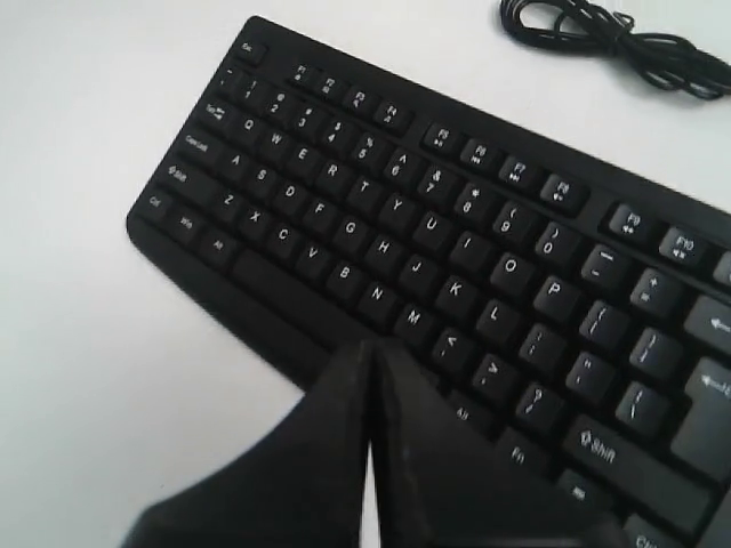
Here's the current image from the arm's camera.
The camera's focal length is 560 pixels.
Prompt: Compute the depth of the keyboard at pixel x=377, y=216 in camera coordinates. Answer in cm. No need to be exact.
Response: It's roughly 26 cm from the lens.

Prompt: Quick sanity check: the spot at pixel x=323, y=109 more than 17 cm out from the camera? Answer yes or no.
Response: Yes

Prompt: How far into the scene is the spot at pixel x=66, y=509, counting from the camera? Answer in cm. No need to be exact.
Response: The camera is 29 cm from the spot at pixel x=66, y=509.

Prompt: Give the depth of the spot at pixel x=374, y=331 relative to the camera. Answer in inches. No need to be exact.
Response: It's 10 in away.

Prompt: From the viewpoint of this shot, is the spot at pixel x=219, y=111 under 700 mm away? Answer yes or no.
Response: Yes

